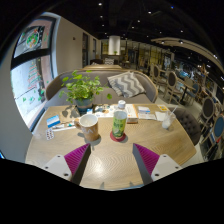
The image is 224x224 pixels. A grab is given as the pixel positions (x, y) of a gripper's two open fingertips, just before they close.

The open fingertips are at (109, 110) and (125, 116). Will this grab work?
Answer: No

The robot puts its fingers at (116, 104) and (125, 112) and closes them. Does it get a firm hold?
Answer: Yes

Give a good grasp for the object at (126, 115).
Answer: [[114, 105], [129, 110]]

